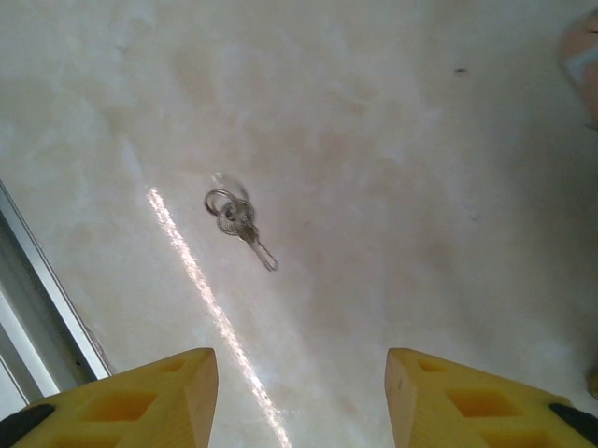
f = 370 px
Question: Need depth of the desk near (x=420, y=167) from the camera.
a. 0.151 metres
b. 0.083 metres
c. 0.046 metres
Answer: a.

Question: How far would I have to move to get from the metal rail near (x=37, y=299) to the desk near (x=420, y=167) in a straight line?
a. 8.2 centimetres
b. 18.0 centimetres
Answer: b.

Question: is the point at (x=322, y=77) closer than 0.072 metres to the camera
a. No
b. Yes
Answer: a.

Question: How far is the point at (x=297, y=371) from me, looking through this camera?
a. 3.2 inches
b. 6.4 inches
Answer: b.

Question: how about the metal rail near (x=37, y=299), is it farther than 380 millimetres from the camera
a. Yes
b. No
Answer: b.

